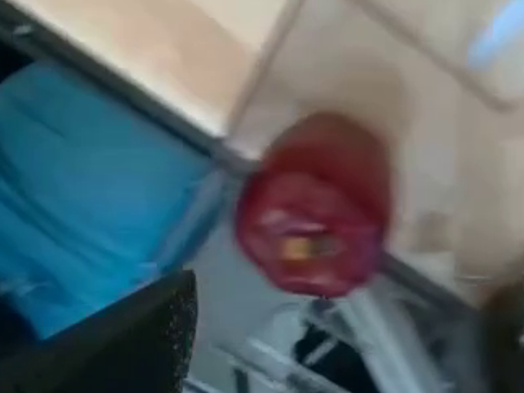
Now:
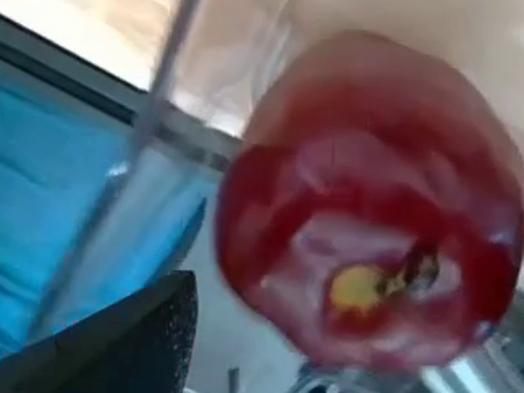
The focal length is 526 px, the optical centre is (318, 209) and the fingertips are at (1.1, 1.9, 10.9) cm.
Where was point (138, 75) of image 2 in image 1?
[212, 126]
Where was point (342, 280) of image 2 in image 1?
[291, 244]
